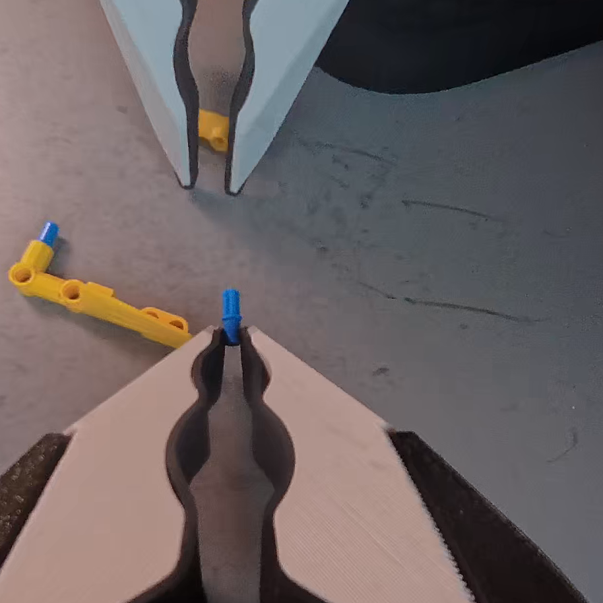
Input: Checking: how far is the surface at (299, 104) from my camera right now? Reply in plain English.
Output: The scene depth at the surface at (299, 104) is 20.8 cm.
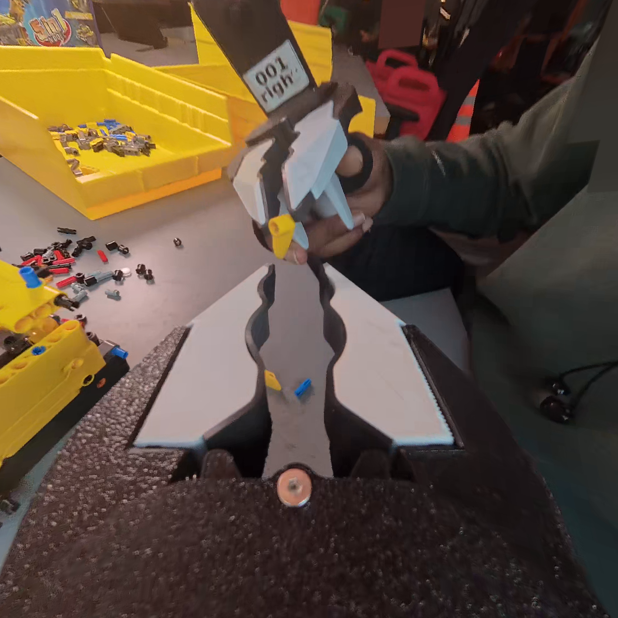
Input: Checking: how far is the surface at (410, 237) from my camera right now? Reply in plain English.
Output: The scene depth at the surface at (410, 237) is 36.0 cm.
